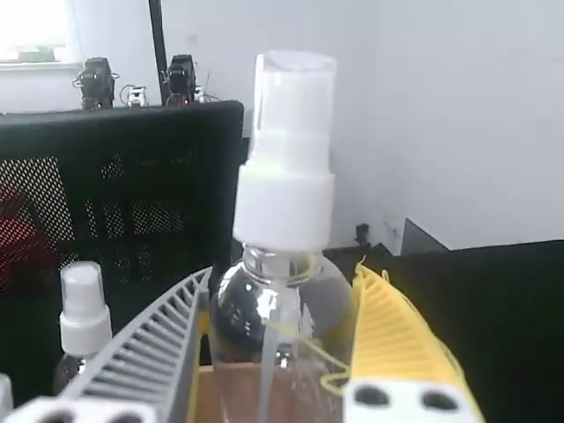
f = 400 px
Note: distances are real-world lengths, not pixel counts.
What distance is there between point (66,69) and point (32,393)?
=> My estimate is 1.910 m.
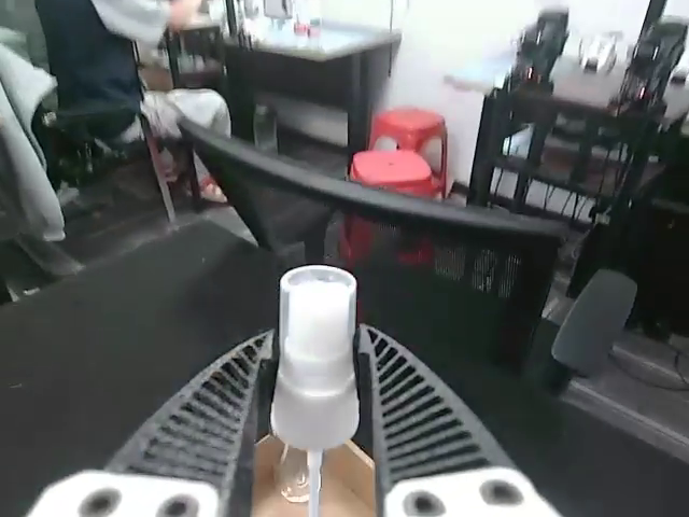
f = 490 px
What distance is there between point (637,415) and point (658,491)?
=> My estimate is 0.954 m.
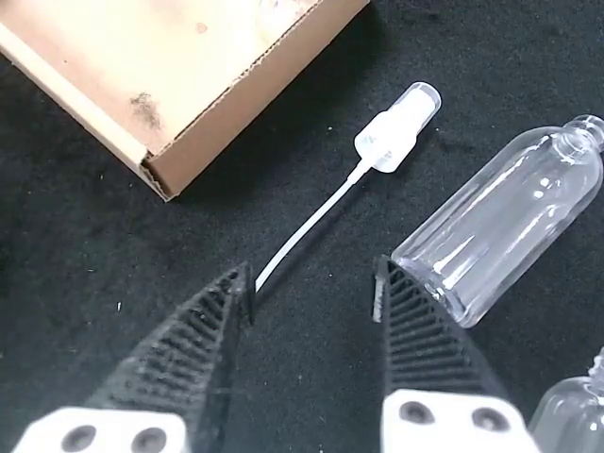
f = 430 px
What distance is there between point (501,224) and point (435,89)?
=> My estimate is 0.078 m.
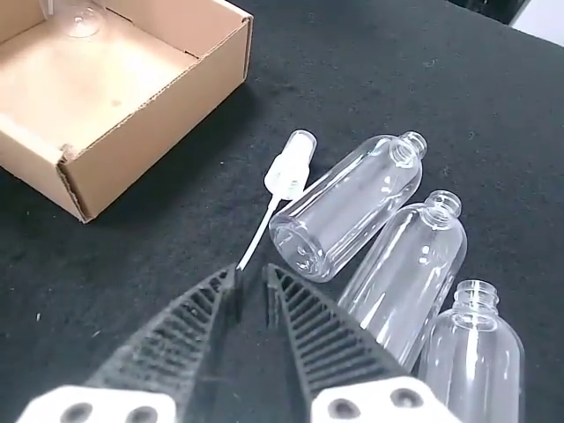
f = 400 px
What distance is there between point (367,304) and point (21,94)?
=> My estimate is 0.233 m.
